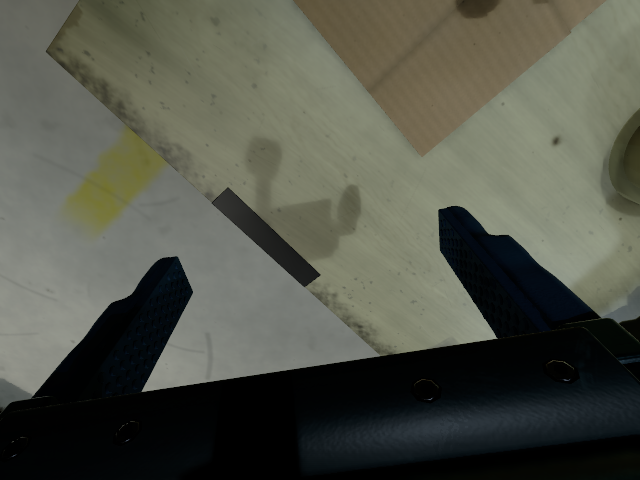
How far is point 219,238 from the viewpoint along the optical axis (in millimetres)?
1210

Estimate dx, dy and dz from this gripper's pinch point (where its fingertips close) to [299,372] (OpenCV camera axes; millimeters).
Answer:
(1, 19, -88)

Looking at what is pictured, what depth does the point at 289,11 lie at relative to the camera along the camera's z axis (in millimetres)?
263

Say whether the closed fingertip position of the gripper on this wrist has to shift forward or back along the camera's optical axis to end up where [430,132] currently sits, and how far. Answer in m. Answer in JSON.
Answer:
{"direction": "forward", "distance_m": 0.147}

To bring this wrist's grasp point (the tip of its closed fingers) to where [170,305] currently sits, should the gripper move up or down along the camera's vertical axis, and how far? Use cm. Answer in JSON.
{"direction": "down", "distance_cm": 2.0}

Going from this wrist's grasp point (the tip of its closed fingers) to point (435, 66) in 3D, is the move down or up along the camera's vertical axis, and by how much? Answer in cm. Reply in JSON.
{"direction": "up", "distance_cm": 14.1}

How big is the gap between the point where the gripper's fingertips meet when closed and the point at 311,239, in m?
0.199

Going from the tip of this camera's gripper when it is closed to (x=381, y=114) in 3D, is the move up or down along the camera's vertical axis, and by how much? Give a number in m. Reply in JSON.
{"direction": "up", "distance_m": 0.111}

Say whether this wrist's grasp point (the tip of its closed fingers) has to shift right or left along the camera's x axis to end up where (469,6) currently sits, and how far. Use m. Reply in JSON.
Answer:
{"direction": "right", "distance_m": 0.114}

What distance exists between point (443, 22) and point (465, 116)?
7.3 cm

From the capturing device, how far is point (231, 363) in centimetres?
148.2

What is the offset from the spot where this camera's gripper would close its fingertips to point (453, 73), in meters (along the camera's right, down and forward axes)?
(0.110, -0.137, 0.126)

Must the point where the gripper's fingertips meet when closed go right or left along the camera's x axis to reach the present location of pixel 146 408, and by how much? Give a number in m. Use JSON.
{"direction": "left", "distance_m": 0.027}

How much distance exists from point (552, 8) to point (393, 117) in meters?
0.133

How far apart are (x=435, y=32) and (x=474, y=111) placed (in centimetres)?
6.9

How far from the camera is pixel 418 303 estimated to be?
386mm

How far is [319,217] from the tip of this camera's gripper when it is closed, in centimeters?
19.0

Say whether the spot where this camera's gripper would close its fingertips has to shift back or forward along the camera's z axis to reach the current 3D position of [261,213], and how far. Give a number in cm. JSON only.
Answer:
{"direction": "forward", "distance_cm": 18.7}

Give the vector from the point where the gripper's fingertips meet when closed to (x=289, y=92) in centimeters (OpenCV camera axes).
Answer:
(-2.0, -12.6, 13.7)

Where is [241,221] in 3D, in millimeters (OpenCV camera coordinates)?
(-76, -18, 343)
